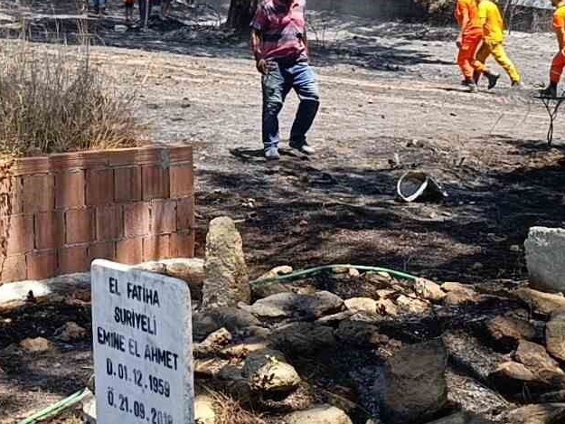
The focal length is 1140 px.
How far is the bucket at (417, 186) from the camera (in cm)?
785.9
